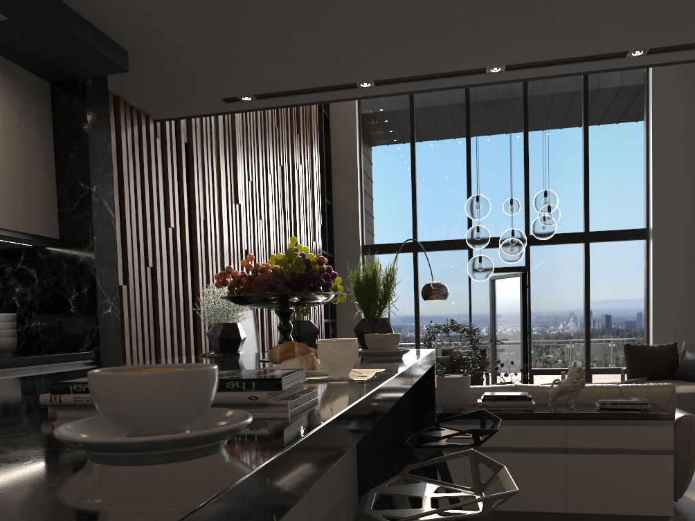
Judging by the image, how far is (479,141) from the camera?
983 centimetres

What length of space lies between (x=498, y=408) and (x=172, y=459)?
11.1 feet

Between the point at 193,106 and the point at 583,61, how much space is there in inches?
90.9

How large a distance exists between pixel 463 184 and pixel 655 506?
7.04m

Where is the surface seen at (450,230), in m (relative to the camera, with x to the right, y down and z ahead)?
(1.63, -0.45, 9.78)

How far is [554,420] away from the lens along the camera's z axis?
3.41m

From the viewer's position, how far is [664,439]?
10.8ft

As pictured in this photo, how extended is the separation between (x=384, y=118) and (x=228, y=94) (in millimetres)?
6595

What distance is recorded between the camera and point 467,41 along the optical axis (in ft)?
10.7

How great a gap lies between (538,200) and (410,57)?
9.18 feet

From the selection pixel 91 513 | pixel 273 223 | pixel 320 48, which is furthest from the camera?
pixel 273 223

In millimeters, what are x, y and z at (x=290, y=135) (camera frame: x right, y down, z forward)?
(-657, -1403, 7286)

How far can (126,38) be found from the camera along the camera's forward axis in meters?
3.10

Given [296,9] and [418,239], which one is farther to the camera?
[418,239]

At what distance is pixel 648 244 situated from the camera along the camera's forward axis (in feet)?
29.7

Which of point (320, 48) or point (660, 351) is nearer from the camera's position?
point (320, 48)

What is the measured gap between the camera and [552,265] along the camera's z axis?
940 cm

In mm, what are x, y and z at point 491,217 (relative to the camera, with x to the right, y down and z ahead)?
(2245, -647, 9667)

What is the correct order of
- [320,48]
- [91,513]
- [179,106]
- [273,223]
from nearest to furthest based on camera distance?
[91,513]
[320,48]
[179,106]
[273,223]

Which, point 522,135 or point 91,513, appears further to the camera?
point 522,135

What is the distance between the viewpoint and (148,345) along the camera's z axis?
12.6 feet

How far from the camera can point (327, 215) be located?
9.91 metres

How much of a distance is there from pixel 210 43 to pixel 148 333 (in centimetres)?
178
